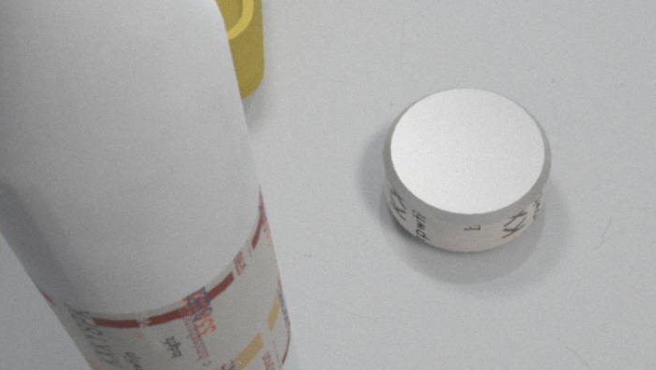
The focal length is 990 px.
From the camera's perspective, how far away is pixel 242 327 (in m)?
0.371

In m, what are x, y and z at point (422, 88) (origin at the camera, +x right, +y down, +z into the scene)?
(0.054, -0.055, 0.565)

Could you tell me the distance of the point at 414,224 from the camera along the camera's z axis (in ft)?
1.634

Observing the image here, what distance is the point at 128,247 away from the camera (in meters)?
0.292

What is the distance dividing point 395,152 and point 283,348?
0.410ft

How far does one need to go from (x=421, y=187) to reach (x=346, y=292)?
65 millimetres

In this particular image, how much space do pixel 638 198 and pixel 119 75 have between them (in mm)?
343

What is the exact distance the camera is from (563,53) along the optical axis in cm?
57.3

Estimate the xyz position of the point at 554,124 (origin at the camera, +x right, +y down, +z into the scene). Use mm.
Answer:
(125, -33, 546)

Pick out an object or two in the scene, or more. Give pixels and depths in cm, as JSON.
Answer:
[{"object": "can", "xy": [466, 169], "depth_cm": 49.2}]

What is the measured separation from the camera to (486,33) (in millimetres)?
585

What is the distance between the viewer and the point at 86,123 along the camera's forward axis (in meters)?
0.254

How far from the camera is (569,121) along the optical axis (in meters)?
0.546

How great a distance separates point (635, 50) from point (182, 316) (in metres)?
0.348

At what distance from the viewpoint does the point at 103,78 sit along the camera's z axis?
251mm
